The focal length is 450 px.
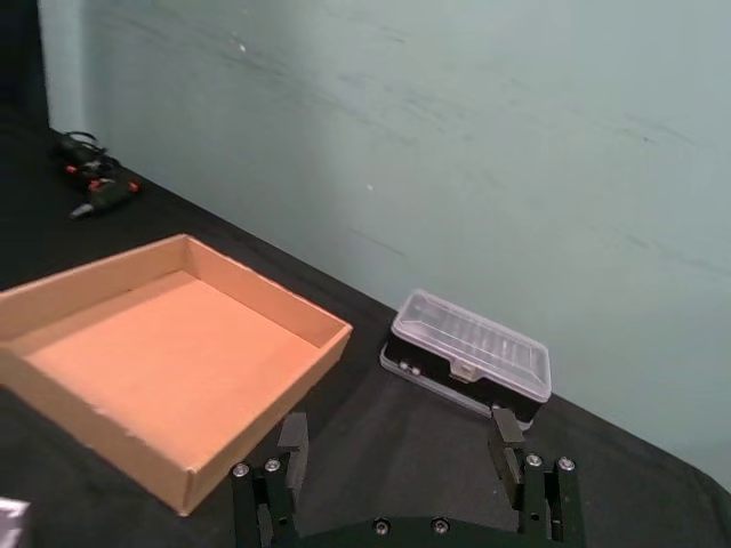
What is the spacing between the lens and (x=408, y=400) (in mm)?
412

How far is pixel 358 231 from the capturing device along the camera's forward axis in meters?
0.84

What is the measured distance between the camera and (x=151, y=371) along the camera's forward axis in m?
0.34

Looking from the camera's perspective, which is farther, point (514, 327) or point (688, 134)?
point (514, 327)

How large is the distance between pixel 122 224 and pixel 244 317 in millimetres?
208

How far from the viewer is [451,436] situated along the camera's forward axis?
15.33 inches

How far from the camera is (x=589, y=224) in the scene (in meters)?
0.66

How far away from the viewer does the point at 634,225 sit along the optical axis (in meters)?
0.64

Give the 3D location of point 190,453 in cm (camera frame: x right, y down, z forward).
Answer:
(-11.5, 11.8, 29.5)

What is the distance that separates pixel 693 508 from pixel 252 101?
2.837 feet

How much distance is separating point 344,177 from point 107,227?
42.1cm

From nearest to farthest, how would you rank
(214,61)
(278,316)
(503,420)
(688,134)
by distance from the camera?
1. (503,420)
2. (278,316)
3. (688,134)
4. (214,61)

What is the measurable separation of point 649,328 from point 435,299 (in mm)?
404

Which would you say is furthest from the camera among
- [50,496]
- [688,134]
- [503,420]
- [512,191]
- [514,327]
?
[514,327]

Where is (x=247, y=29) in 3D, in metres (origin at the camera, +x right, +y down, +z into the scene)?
(-0.212, -0.445, 0.807)

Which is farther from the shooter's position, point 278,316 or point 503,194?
point 503,194

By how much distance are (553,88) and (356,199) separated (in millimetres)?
360

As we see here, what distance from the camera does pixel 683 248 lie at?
62.0 centimetres

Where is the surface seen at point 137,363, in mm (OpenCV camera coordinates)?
(-175, 69, 346)

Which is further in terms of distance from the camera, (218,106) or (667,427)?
(218,106)

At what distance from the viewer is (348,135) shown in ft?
2.57

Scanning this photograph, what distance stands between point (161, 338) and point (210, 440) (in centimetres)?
11.2

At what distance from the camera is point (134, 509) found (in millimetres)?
256
